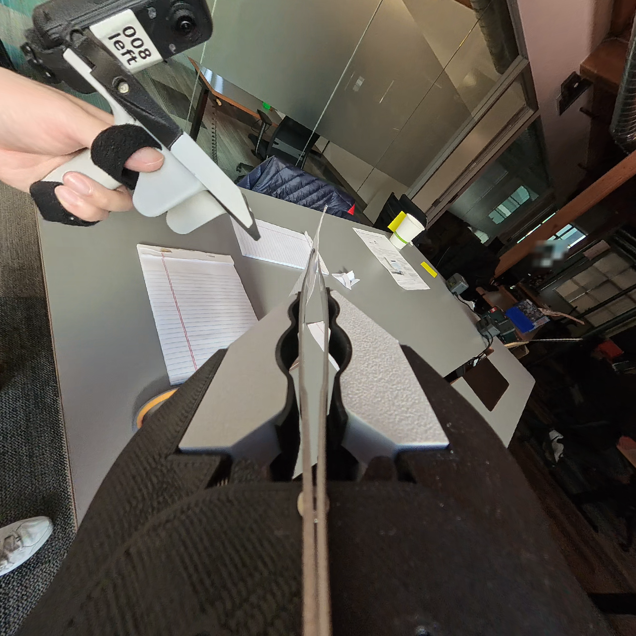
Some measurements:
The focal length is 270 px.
If you measured from the camera, how much farther would the point at <23, 224> be than the point at <106, 409> in meters?
The point at <23, 224> is farther by 1.12 meters.
How much farther away does the point at <466, 27> sit than the point at <280, 444> in meters?
2.05 meters.
Less than 5.3 meters from the camera: is that where the point at <571, 85> is?
Yes.
How far away does the point at <112, 234> sit from the point where this was shot in meters?
That's 0.34 meters.
Estimate depth: the point at <624, 499>. Give it in meters.
Around 2.54 meters.
How distant is the point at <112, 234> from the point at <624, 499> in meters?
Close to 4.28 meters.
